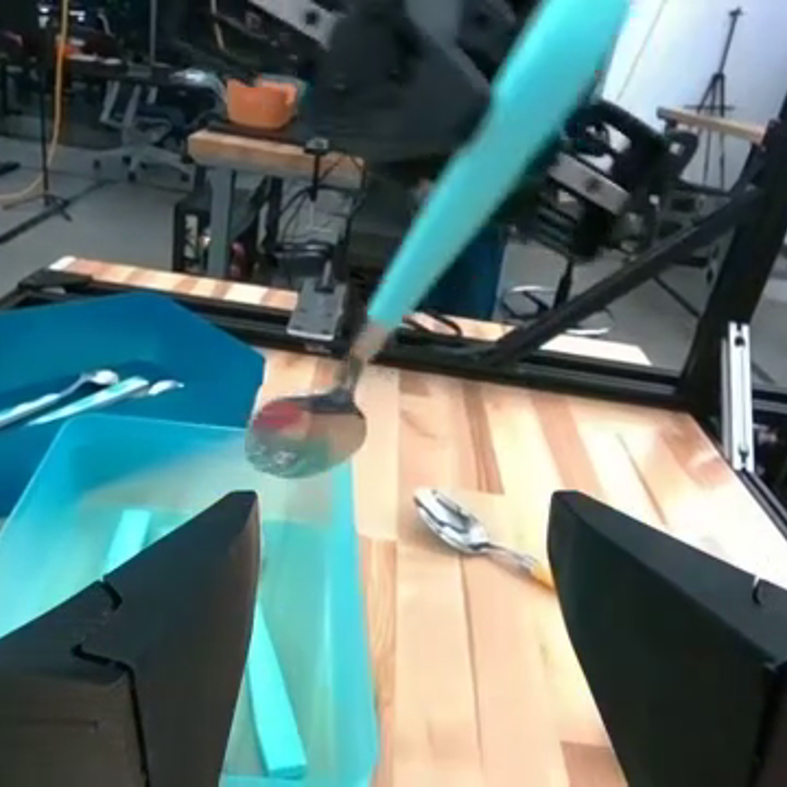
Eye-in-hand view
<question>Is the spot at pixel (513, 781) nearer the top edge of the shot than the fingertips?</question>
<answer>No.</answer>
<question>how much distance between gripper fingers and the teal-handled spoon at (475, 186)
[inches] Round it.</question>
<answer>That's about 4in.</answer>
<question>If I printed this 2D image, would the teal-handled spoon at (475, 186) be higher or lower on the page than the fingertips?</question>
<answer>In the 2D image, the teal-handled spoon at (475, 186) appears higher than the fingertips.</answer>
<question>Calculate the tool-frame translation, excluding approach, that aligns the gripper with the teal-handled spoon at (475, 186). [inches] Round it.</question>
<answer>Move the gripper 1in to the right and 2in up.</answer>
